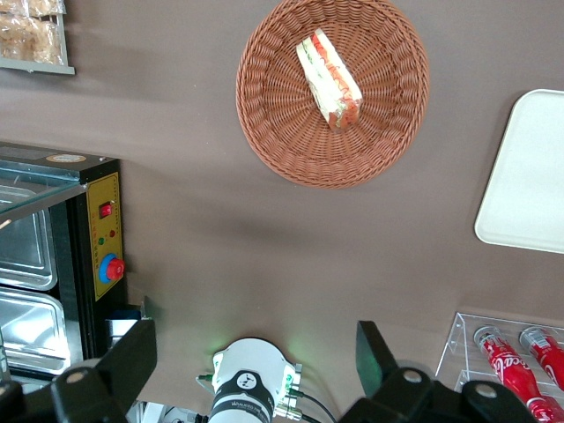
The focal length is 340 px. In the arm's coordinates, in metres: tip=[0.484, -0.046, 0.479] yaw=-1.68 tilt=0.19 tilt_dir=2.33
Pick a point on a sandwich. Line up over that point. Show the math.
Sandwich: at (329, 77)
Spot straight below the gripper: (307, 166)
Error right in the image ~ 0.031 m
Error up in the image ~ 0.136 m
Image right, in the arm's axes = (cos(yaw), sin(yaw)) = (cos(-1.68), sin(-1.68)) = (-0.109, -0.994)
Image up, in the arm's axes = (-sin(yaw), cos(yaw)) = (0.994, -0.109)
Move = error right * image right + error up * image up = 0.031 * (-0.109, -0.994) + 0.136 * (0.994, -0.109) = (0.132, -0.046) m
Goal = tip + move = (0.484, -0.046) + (0.132, -0.046) = (0.616, -0.092) m
Distance to move = sqrt(0.132**2 + (-0.046)**2) = 0.140 m
Lined up before the move (within 0.02 m)? 0.140 >= 0.02, so no
